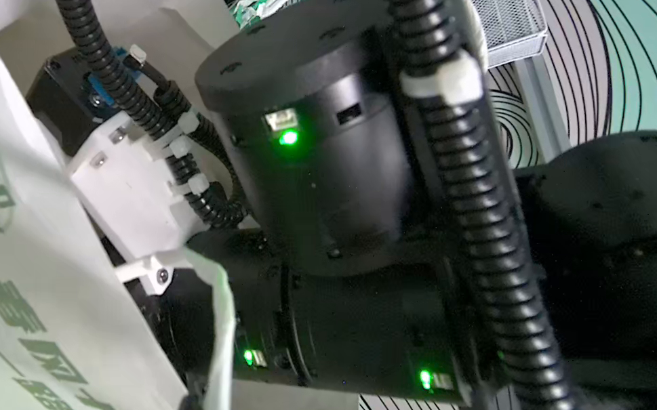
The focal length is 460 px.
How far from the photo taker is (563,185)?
0.168 m

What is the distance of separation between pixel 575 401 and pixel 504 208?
1.76 inches

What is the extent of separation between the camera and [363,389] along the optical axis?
0.157 meters

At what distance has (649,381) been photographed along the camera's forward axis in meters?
0.124

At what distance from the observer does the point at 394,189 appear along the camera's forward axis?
0.124 metres

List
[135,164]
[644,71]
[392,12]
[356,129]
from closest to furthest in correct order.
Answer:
[392,12] < [356,129] < [135,164] < [644,71]

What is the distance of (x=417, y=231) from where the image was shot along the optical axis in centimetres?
13.3

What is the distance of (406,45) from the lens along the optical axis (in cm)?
9.3

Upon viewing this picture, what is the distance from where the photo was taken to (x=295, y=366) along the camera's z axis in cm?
16.1

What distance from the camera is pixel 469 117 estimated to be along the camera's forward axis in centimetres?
10.2

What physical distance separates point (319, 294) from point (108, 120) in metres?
0.094

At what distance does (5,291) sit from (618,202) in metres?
0.179

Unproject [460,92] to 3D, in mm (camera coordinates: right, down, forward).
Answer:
(24, -21, 98)

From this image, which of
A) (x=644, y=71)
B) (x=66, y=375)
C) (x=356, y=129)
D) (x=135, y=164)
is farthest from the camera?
(x=644, y=71)

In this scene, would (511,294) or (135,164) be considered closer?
(511,294)

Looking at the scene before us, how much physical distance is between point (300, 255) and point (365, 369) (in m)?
0.042

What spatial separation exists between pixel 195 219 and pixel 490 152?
117 millimetres

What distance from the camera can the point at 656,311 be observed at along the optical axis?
0.425 ft

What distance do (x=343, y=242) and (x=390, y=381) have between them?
48 mm

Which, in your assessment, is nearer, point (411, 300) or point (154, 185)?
point (411, 300)

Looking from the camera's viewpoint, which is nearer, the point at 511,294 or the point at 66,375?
the point at 511,294

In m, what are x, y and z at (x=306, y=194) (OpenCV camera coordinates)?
(-0.006, -0.002, 0.120)

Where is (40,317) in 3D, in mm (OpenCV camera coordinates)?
(-86, 33, 124)
